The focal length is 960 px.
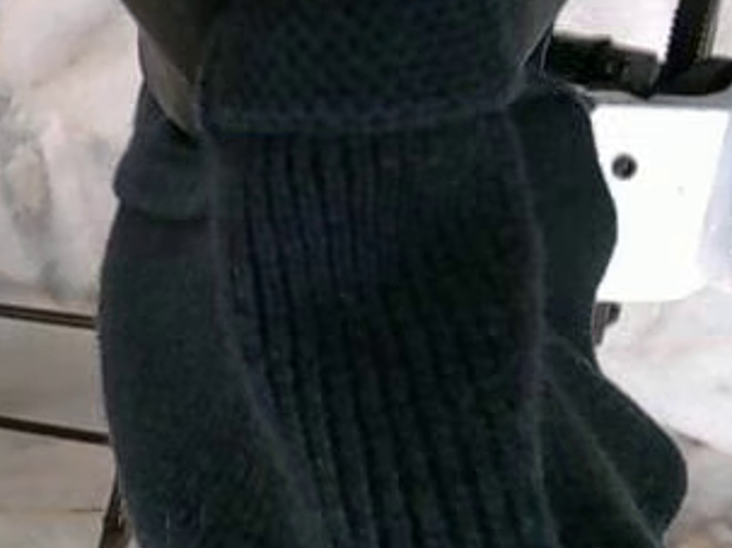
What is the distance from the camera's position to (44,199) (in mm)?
1190

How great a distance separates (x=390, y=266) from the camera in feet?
0.201

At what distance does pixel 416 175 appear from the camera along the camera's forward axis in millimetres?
62

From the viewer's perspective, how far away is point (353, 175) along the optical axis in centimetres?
6.1

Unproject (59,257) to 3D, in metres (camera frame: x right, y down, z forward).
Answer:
(-0.408, -0.022, 1.251)

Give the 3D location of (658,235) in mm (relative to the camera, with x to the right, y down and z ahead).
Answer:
(79, -11, 276)

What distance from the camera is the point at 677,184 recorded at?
0.893 feet

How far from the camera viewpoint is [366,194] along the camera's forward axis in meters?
0.061

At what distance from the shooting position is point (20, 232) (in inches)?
48.50

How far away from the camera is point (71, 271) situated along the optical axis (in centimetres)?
127.0

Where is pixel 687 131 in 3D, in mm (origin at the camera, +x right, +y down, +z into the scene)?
(85, -38, 268)

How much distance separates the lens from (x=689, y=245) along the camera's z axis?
0.279 m
